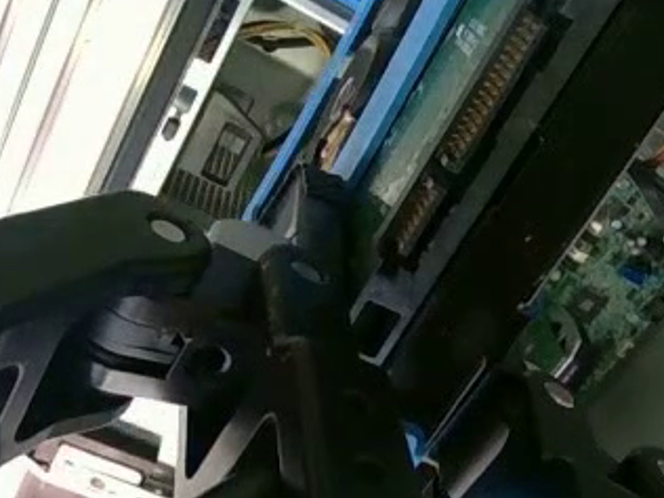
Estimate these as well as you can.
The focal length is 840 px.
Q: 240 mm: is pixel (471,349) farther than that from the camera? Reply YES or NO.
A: NO.
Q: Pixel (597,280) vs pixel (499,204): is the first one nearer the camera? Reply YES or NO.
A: NO.
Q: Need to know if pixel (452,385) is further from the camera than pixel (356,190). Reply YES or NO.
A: NO.
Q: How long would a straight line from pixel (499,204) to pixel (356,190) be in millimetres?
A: 40 mm.
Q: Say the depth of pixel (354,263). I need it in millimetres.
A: 138 mm.
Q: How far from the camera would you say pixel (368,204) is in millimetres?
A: 146 mm.
